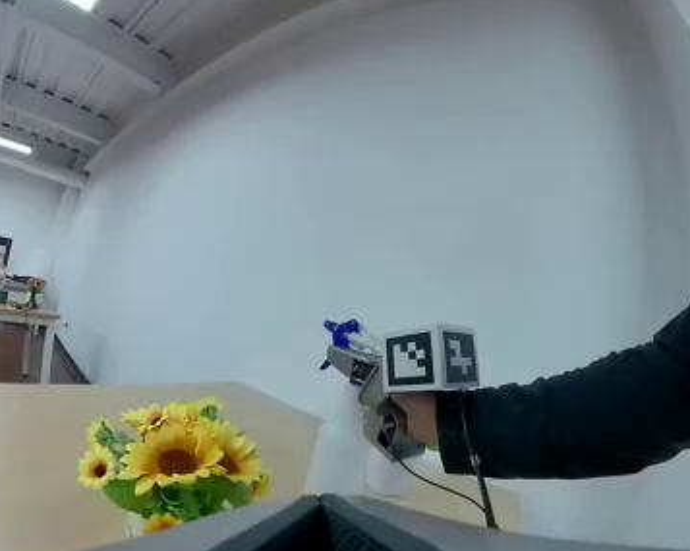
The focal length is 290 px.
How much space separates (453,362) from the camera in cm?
26.6

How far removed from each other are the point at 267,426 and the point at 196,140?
77.22 inches

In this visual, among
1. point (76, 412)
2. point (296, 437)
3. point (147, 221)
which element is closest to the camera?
point (76, 412)

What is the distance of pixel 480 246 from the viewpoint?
81.5 centimetres

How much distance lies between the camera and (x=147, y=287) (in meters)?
1.656

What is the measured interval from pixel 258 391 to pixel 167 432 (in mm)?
854

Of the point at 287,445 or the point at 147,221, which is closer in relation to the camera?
the point at 287,445

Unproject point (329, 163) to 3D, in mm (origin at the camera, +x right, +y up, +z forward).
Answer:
(-57, 448, 1174)

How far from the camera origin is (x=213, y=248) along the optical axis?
138.4 centimetres

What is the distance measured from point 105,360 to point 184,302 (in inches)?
48.20

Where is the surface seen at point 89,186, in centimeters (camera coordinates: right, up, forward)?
(-358.7, 150.1, 342.8)

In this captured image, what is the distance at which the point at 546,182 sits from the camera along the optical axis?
2.582 feet

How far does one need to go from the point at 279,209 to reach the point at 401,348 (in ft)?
3.474

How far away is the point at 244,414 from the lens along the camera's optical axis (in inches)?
27.58

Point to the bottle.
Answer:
(381, 464)

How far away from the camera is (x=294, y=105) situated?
1418mm

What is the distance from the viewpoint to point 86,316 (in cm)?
226.8

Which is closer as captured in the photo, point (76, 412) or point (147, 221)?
point (76, 412)
